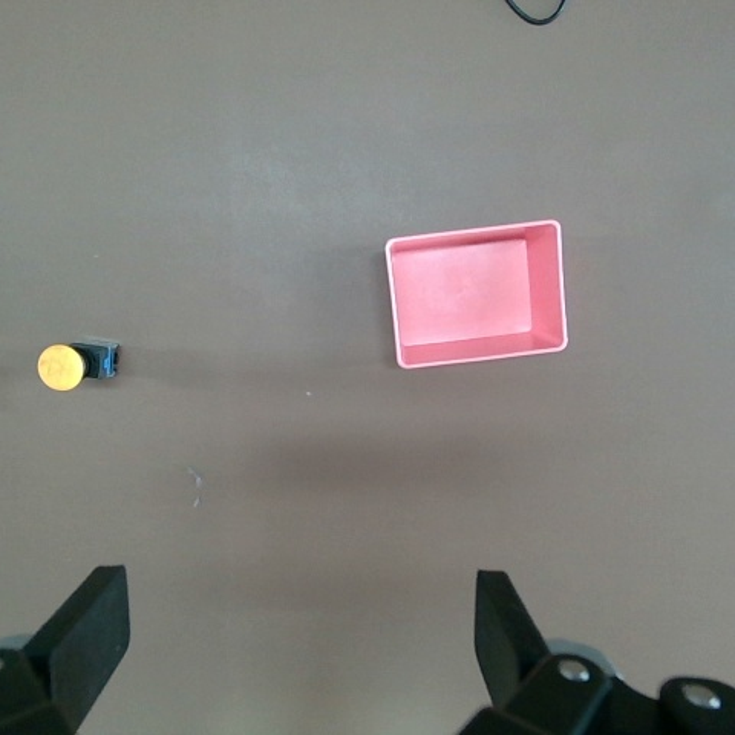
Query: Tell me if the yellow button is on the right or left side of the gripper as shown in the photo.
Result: left
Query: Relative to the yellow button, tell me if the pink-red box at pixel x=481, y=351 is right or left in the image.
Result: right
